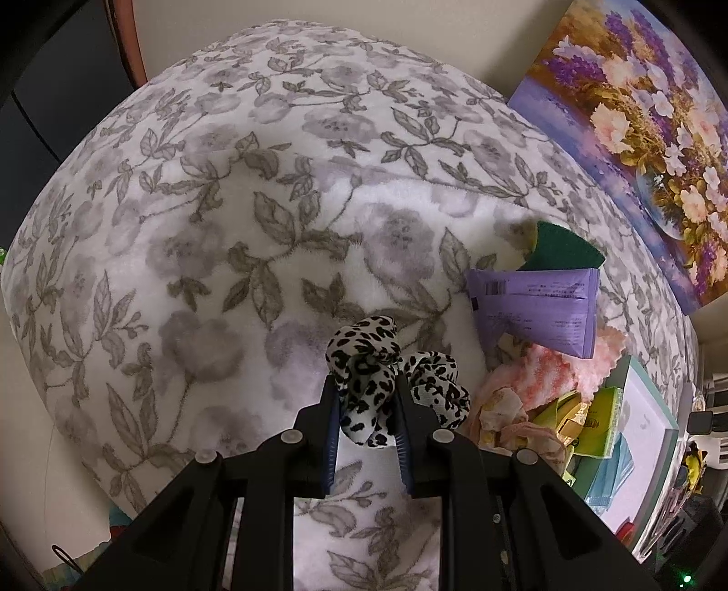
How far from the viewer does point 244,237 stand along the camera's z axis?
7.51 inches

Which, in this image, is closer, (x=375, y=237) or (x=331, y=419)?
(x=331, y=419)

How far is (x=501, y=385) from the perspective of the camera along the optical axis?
0.178 meters

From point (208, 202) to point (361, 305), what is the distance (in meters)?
0.154

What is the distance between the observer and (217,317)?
0.573 feet

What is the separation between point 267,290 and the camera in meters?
0.184

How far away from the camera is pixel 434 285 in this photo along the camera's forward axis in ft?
0.672

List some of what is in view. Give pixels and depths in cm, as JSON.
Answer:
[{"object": "floral blanket", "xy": [204, 227], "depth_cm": 18.8}, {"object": "black-and-white leopard-print scrunchie", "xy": [364, 350], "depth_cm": 11.3}]

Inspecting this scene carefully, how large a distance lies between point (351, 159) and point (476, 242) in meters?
0.131

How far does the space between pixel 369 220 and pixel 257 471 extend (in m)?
0.189

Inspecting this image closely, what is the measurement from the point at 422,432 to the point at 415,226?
0.566ft

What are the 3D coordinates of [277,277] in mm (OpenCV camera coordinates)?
(-59, -24, 188)

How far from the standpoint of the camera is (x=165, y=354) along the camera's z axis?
0.531 ft

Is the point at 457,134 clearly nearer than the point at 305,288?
No

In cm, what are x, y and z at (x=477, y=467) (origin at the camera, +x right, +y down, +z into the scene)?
(3.0, 4.0, 6.0)

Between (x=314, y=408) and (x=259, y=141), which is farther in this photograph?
(x=259, y=141)

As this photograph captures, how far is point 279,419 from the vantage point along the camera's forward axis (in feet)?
0.546

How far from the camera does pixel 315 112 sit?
0.768 feet
